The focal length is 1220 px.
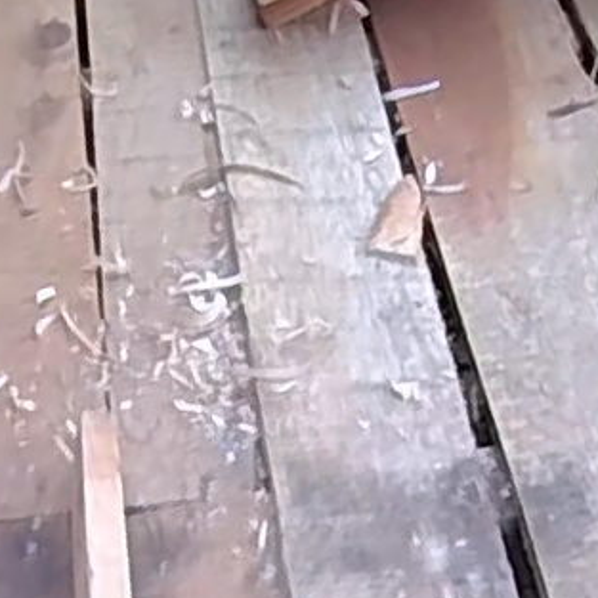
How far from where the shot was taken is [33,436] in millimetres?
673

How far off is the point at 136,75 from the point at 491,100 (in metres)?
0.244

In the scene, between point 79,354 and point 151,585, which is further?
point 79,354

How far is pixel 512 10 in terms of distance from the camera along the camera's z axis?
0.908 metres

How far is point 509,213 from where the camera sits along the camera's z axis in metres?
0.791

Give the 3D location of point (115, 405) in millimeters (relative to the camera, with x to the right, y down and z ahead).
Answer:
(-104, 61, 688)

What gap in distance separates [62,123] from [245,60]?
138mm

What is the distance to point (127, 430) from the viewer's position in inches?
26.74

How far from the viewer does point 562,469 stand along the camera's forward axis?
675mm

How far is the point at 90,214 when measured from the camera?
0.778m

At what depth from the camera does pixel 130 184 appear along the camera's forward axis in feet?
2.602

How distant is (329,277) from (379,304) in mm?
34

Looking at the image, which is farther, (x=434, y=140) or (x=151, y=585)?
(x=434, y=140)

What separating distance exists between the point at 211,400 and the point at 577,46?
0.389m

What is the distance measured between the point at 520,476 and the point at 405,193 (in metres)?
0.212

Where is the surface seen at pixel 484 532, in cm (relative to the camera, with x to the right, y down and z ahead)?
(9.6, 12.2, 64.5)

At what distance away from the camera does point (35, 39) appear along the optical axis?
889 millimetres

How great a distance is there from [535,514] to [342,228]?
21.8 cm

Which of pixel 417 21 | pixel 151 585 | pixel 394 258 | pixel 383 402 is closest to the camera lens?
pixel 151 585

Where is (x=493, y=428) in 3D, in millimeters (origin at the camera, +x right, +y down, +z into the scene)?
(108, 73, 695)

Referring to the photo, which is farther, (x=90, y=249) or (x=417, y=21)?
(x=417, y=21)

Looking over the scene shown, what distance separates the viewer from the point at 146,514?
0.647 metres

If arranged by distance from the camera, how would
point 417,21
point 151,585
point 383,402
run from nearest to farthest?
point 151,585, point 383,402, point 417,21
